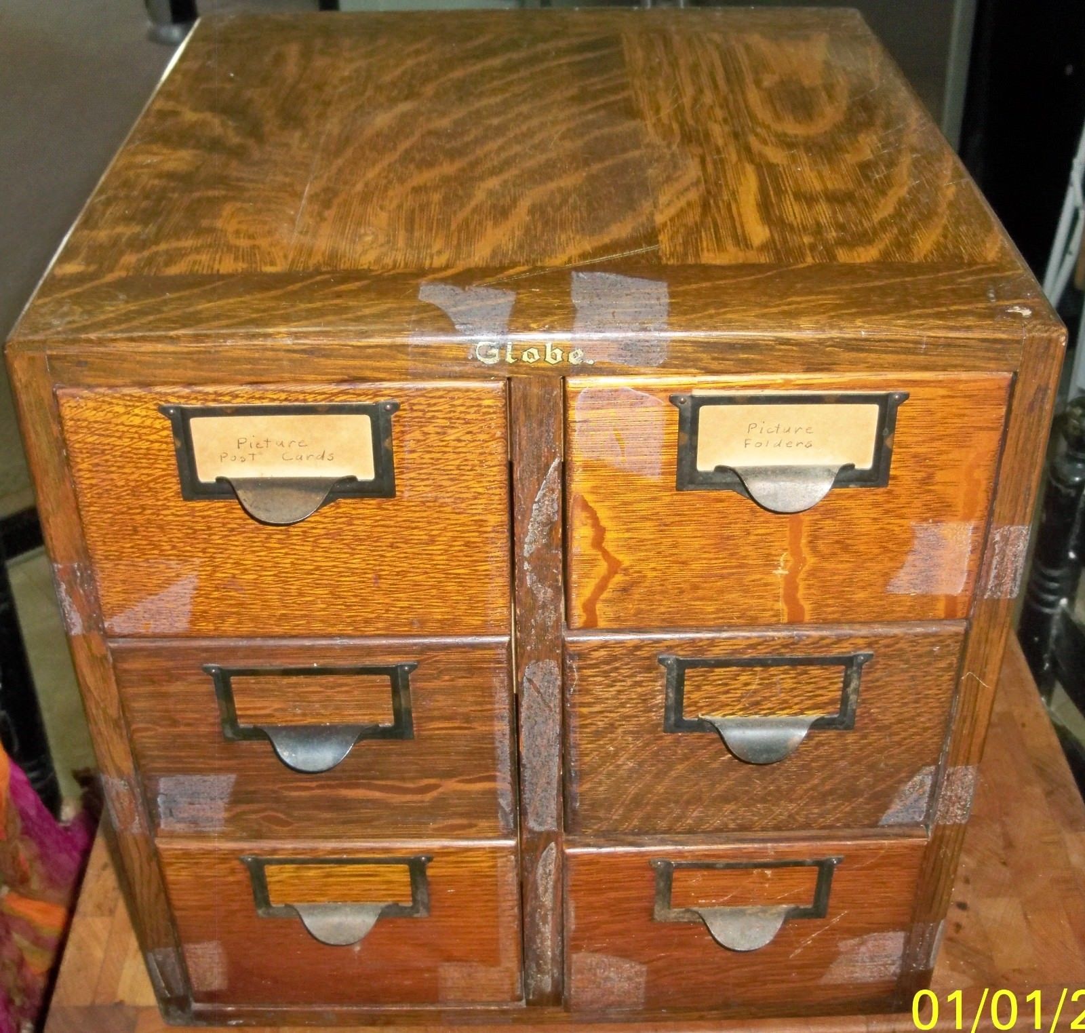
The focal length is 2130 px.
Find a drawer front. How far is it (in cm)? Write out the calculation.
Location: (316, 555)
Opposite edges: (81, 502), (508, 519)
Apparent span = √((508 − 81)² + (519 − 502)²) = 427 px
True span ≈ 15.8 cm
Distance from the camera = focal length × true span / apparent span = 2130 × 15.8 / 427 = 78.8 cm
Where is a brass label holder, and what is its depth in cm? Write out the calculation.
Location: (285, 455)
Opposite edges: (178, 455), (390, 455)
Apparent span = 390 − 178 = 212 px
True span ≈ 7.7 cm
Distance from the camera = focal length × true span / apparent span = 2130 × 7.7 / 212 = 77.4 cm
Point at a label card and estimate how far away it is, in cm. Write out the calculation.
Location: (282, 445)
Opposite edges: (193, 445), (371, 445)
Apparent span = 371 − 193 = 178 px
True span ≈ 6.4 cm
Distance from the camera = focal length × true span / apparent span = 2130 × 6.4 / 178 = 76.6 cm
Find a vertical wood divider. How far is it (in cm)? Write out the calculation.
Location: (540, 672)
Opposite edges: (535, 381), (544, 1002)
Apparent span = √((544 − 535)² + (1002 − 381)²) = 621 px
True span ≈ 24.1 cm
Distance from the camera = focal length × true span / apparent span = 2130 × 24.1 / 621 = 82.7 cm
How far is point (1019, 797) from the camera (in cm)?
106.3
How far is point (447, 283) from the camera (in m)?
0.780
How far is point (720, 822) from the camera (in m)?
0.882
